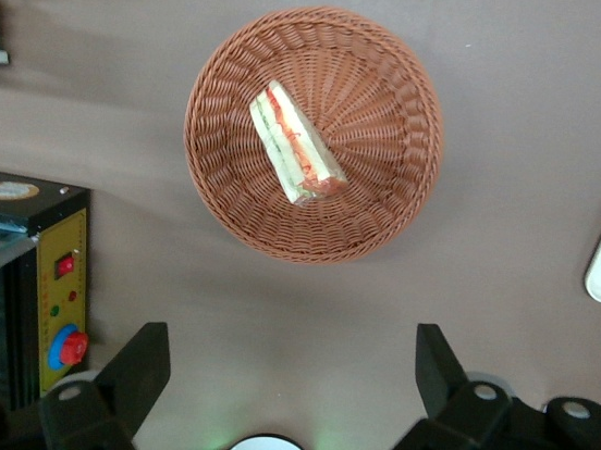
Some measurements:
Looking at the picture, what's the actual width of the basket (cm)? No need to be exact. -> ~29 centimeters
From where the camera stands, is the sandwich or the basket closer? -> the sandwich
